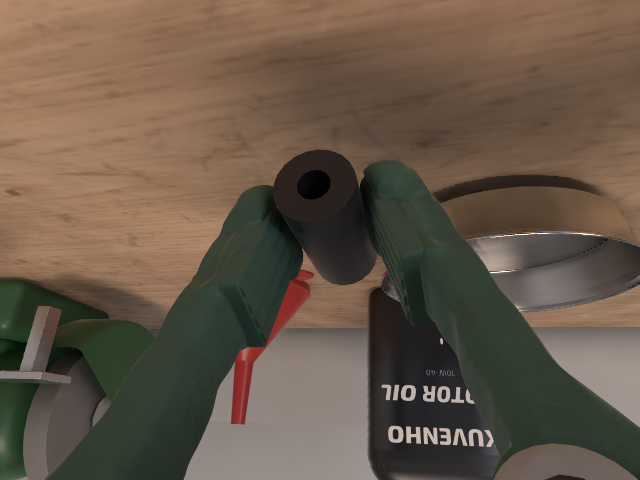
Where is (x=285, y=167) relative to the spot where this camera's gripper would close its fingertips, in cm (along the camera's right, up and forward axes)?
(-1.2, 1.3, -1.5)

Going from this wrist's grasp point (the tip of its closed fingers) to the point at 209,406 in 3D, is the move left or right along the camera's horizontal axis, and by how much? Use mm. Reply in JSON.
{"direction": "left", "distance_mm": 26}

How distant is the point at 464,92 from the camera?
18.4 centimetres

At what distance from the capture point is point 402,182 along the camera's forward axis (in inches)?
4.59

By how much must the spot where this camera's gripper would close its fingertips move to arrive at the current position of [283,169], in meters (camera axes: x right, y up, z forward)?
(-0.013, 0.012, -0.015)

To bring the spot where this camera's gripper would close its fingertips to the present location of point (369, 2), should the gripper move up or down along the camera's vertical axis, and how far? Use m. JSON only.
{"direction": "up", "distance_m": 0.070}

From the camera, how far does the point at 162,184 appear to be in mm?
264

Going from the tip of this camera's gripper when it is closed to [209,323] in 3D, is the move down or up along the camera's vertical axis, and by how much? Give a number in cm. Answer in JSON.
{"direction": "down", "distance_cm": 2.5}

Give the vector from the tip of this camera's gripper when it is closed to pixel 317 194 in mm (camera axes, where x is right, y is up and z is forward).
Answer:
(-4, 6, -8)

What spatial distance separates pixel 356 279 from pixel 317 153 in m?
0.047

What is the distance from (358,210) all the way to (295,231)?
0.058ft

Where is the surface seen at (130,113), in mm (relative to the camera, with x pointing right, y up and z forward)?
(-86, 57, 205)

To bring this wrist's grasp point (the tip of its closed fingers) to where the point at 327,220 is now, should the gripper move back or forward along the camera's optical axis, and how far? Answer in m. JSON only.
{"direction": "back", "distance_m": 0.024}

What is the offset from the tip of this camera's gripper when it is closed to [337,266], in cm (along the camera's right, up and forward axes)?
(0.2, -1.5, 0.0)

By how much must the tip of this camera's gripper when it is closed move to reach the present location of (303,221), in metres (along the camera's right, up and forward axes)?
(-0.007, -0.002, -0.024)

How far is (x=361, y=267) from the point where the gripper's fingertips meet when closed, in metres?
0.019

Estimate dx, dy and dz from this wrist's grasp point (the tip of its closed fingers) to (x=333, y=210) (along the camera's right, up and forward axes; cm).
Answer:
(0.0, 0.0, -2.4)

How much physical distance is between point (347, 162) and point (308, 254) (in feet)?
0.106

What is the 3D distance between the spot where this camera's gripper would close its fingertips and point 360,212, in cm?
1.6

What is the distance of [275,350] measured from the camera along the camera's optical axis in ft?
2.014
